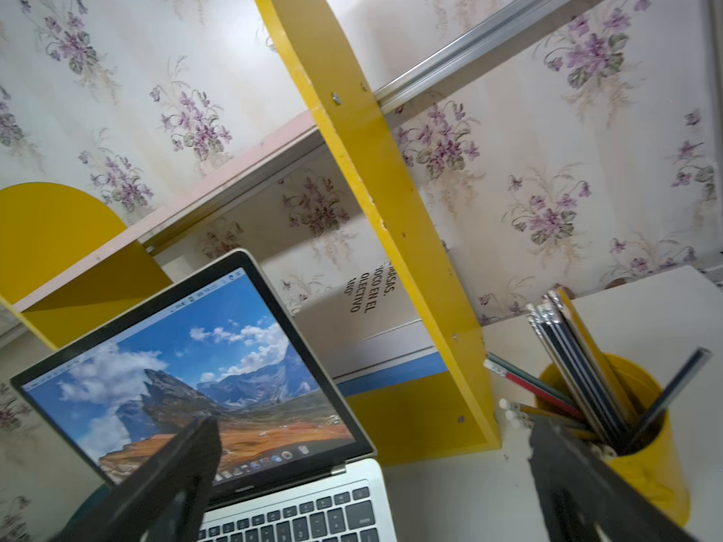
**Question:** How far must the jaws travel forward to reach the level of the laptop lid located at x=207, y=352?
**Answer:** Something like 14.4 cm.

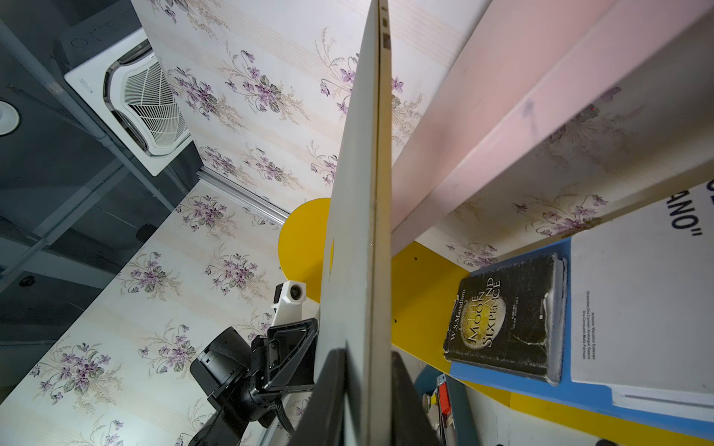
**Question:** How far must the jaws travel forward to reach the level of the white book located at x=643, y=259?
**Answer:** Something like 12.2 cm.

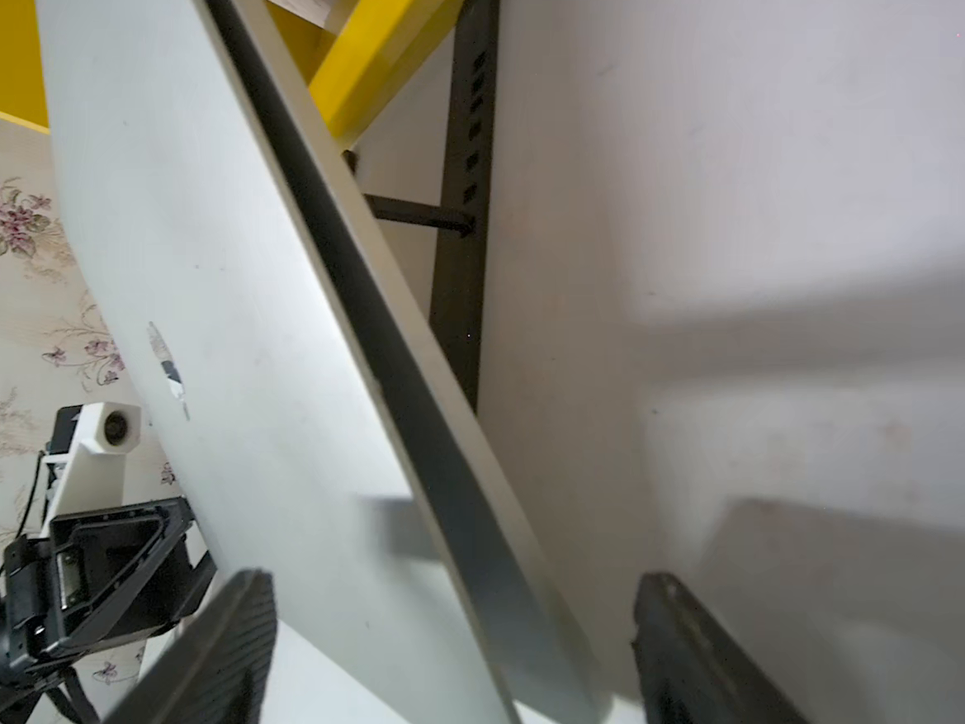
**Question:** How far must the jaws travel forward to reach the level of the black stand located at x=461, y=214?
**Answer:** Something like 13.5 cm.

